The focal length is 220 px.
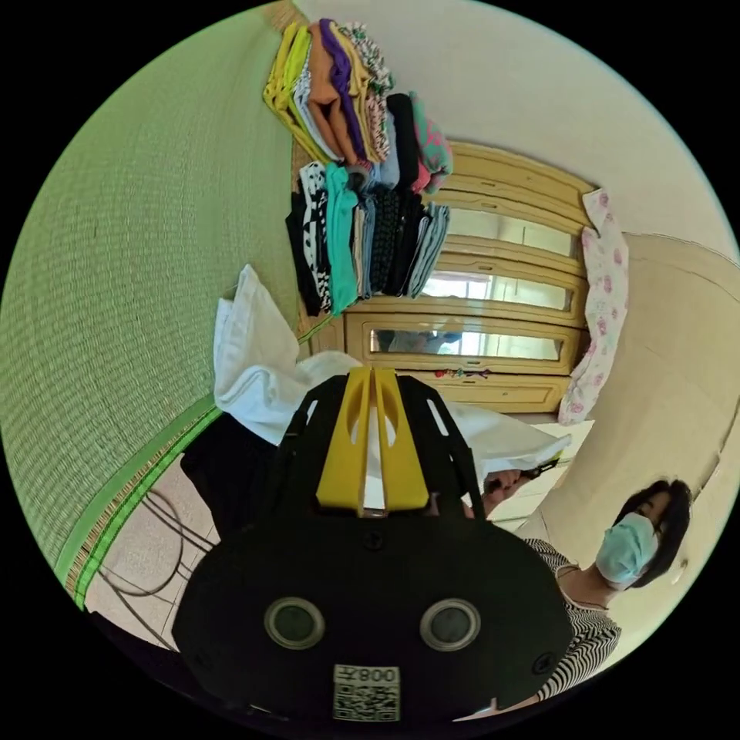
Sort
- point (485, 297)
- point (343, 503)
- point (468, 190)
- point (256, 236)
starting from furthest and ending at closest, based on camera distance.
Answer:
point (485, 297), point (468, 190), point (256, 236), point (343, 503)

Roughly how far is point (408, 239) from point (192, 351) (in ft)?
2.565

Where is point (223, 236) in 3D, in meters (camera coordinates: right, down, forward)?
(-0.186, -0.174, 0.197)

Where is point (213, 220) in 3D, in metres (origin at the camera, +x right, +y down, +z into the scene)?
(-0.189, -0.186, 0.174)

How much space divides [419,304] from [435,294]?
4.44 inches

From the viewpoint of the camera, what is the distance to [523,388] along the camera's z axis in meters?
1.403

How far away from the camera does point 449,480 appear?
0.065 metres

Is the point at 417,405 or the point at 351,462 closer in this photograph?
the point at 351,462

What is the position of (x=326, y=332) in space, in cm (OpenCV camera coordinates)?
(-30.7, -29.2, 141.5)

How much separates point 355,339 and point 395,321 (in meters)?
0.287

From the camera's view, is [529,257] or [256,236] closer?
[256,236]

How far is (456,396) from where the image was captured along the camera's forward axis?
149.9cm

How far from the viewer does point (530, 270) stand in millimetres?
1048

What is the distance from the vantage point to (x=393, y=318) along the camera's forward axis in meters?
1.331

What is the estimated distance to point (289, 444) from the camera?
0.078 meters

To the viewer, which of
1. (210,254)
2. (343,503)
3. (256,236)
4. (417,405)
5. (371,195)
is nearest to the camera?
(343,503)

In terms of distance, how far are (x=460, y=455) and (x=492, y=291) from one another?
1.436 meters

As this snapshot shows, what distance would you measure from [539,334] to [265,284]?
1.630m

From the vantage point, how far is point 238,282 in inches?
9.53

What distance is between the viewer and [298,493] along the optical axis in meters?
0.062

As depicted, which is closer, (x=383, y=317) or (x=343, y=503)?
(x=343, y=503)

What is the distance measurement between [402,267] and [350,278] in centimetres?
24.3

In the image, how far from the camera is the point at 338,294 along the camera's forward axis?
50.7cm
